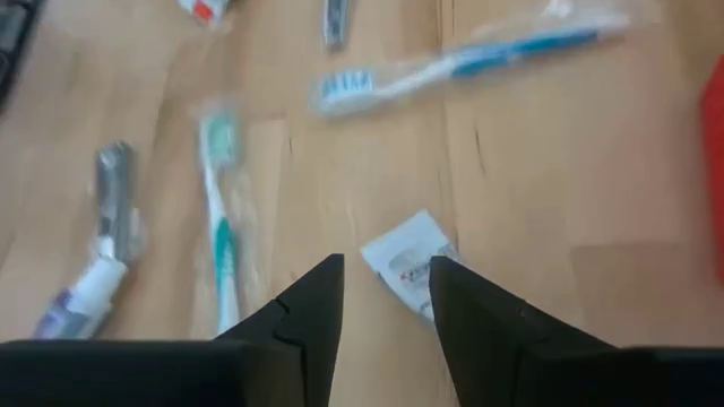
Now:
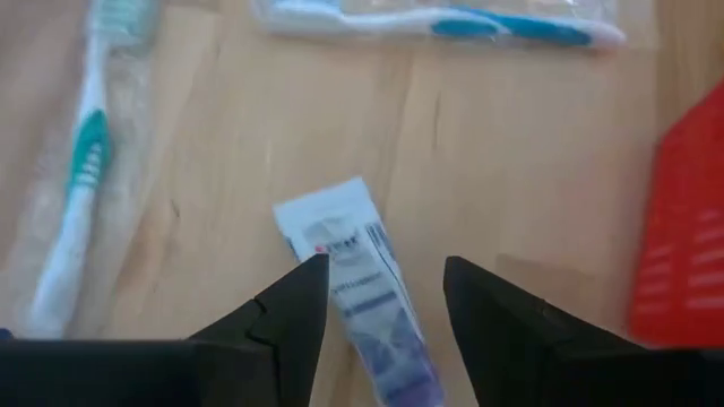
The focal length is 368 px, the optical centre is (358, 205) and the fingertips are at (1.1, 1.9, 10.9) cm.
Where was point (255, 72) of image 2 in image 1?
[323, 155]
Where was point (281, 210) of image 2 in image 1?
[366, 251]
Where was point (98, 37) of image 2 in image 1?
[211, 166]
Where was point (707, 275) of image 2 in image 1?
out of view
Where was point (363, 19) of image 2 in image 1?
[393, 87]
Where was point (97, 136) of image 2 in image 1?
[227, 236]
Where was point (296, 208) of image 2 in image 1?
[379, 246]
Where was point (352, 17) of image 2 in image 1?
[384, 89]
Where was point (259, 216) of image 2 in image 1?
[353, 261]
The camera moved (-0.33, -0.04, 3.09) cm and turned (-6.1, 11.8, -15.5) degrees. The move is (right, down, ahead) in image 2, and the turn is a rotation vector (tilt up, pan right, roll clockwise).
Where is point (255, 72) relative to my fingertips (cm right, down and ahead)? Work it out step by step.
In image 1: (323, 155)
Lens distortion: small
Corrected for the turn = (323, 155) rotated by (6.1, -11.8, 15.5) degrees = (264, 93)
Disparity in y = 93 - 72 = 21 px
Pixels from centre = 93 - 205 = -112 px
Depth = (focal length * move down - pixels from centre * move ahead) / disparity = (368 * (-0.04) - (-112) * 3.09) / 21 = (-14.72 - (-346.08)) / 21 = 331.36 / 21 = 15.8 cm
Right of the camera = (x - centre x) * depth / focal length = (255 - 358) * 15.8 / 368 = -4.4 cm
Down from the camera = (y - centre y) * depth / focal length = (72 - 205) * 15.8 / 368 = -5.7 cm
From the fingertips = (right, down, depth) - fingertips = (-4.4, -5.7, 15.8) - (1.1, 1.9, 10.9) = (-5.5, -7.6, 4.9) cm
Between the fingers? no
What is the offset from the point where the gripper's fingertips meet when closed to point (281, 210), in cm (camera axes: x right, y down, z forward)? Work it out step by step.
In image 1: (366, 251)
Lens distortion: small
Corrected for the turn = (366, 251) rotated by (6.1, -11.8, 15.5) degrees = (283, 203)
Disparity in y = 203 - 210 = -7 px, too small to triangulate
Estimated depth ≈ 13.5 cm
Right of the camera = (x - centre x) * depth / focal length = (281 - 358) * 13.5 / 368 = -2.8 cm
Down from the camera = (y - centre y) * depth / focal length = (210 - 205) * 13.5 / 368 = 0.2 cm
From the fingertips = (right, down, depth) - fingertips = (-2.8, 0.2, 13.5) - (1.1, 1.9, 10.9) = (-3.9, -1.7, 2.6) cm
Between the fingers? no
